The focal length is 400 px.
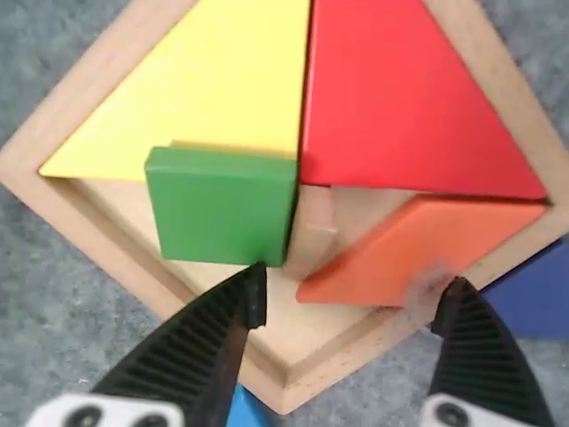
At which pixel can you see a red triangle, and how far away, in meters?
(400, 107), 0.101 meters

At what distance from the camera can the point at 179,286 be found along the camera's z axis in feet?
0.414

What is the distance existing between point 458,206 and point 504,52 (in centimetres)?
4.0

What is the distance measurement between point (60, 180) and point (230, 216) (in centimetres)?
5.0

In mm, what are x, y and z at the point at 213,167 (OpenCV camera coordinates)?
(-19, -11, 97)

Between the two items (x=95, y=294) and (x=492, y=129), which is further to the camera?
(x=95, y=294)

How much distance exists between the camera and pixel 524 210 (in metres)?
0.112

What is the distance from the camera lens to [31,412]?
0.151m

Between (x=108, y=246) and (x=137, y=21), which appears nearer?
(x=137, y=21)

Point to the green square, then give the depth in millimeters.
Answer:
(222, 205), 103 millimeters

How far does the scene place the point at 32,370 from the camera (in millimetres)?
144

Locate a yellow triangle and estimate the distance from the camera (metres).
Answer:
(213,98), 0.101 metres

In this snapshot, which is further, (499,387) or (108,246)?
(108,246)

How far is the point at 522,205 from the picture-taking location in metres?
0.112

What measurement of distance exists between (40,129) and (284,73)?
6.4 centimetres

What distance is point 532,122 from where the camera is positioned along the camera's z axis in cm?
10.4

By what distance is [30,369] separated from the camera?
14.4 cm

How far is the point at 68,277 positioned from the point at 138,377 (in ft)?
0.215

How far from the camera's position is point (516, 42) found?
0.105 metres

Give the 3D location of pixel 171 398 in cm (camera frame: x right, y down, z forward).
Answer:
(-2.4, 3.6, 7.9)
